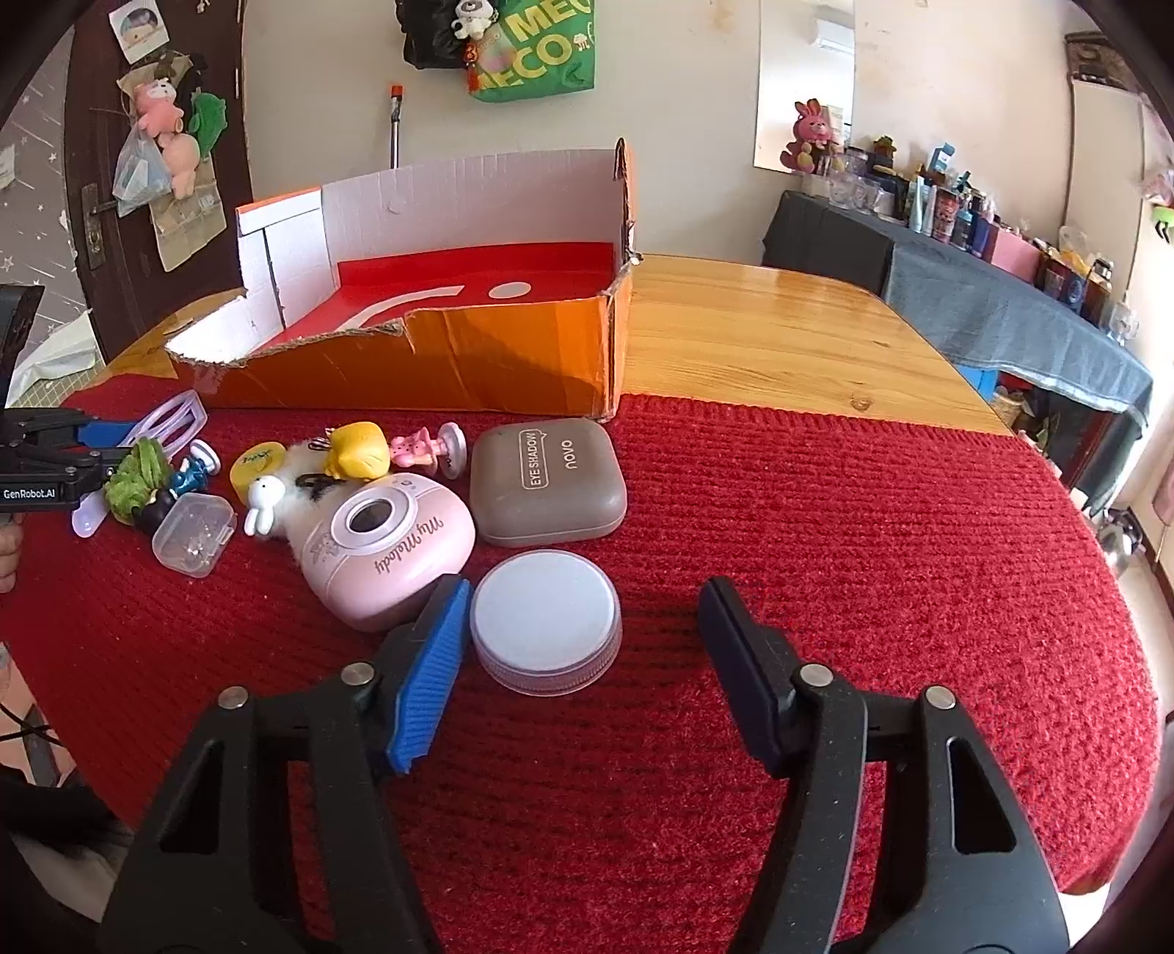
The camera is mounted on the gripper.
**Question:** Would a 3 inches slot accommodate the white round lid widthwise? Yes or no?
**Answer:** yes

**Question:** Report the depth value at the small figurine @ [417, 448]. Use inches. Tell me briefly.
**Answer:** Estimated at 5.8 inches.

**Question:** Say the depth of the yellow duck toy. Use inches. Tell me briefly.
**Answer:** Depth: 5.2 inches.

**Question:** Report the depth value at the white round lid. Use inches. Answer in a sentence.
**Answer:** I'd estimate 4.1 inches.

